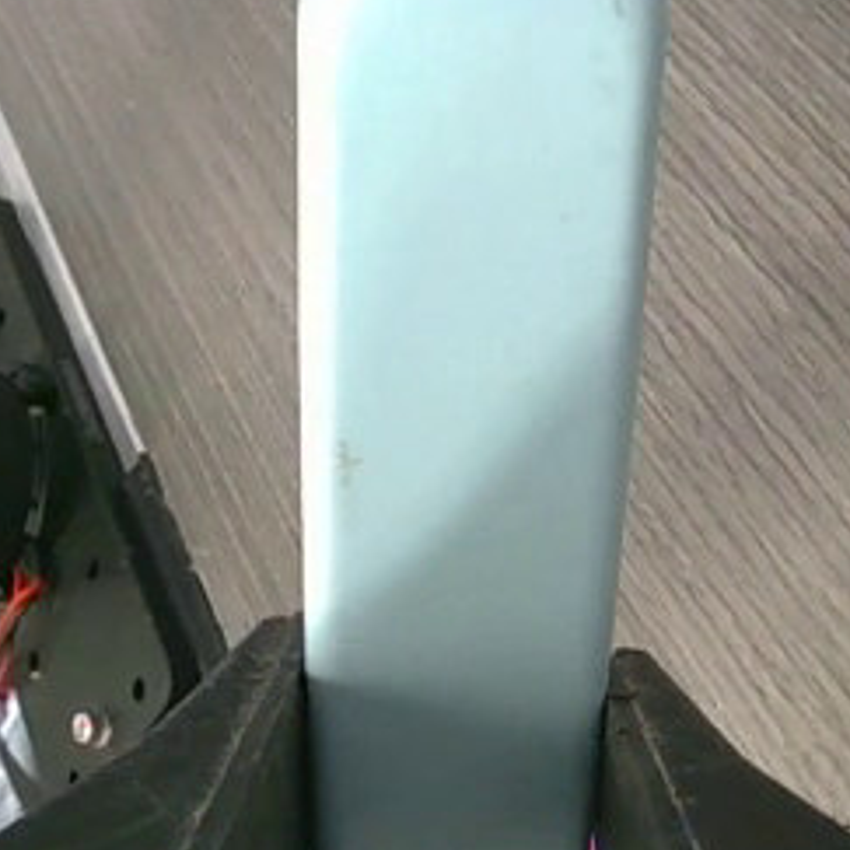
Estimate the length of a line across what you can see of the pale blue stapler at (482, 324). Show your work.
Physical size ≈ 2.7 cm
Endpoints: (297, 320), (636, 329)
Size in pixels = √((636 − 297)² + (329 − 320)²) = 339 px
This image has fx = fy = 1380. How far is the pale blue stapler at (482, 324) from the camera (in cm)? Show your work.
Depth = focal length × physical size ÷ size in pixels = 1380 × 2.7 ÷ 339 = 11.0 cm
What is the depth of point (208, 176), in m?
0.358
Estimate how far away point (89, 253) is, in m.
0.400
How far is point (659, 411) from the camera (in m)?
0.245
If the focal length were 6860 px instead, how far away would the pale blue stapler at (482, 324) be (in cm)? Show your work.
Depth = focal length × physical size ÷ size in pixels = 6860 × 2.7 ÷ 339 = 54.6 cm
